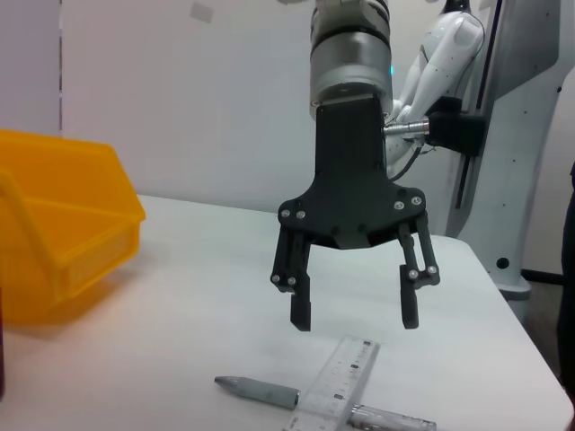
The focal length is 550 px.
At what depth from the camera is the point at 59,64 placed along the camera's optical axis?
0.778 metres

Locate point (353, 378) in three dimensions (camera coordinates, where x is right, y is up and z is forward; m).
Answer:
(0.049, -0.110, 0.374)

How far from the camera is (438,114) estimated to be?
1893mm

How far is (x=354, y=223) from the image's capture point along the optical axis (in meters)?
0.319

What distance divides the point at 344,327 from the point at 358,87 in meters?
0.214

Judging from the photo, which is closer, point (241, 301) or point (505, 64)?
point (241, 301)

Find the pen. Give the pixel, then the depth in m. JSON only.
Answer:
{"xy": [256, 391], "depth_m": 0.347}

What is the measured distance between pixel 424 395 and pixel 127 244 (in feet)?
0.901

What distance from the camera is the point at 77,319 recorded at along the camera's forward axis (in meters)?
0.430

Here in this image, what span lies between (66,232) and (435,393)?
34.8 cm

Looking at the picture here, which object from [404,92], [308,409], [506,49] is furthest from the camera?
[404,92]

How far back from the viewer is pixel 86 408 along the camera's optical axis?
327 mm

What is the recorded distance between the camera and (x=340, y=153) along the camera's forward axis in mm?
333

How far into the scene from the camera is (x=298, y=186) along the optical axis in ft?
2.638

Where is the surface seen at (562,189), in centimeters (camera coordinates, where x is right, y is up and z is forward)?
(124.5, 12.4, 244.3)

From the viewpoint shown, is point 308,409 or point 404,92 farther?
point 404,92

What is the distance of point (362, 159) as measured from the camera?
32.8 cm

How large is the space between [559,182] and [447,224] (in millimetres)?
735
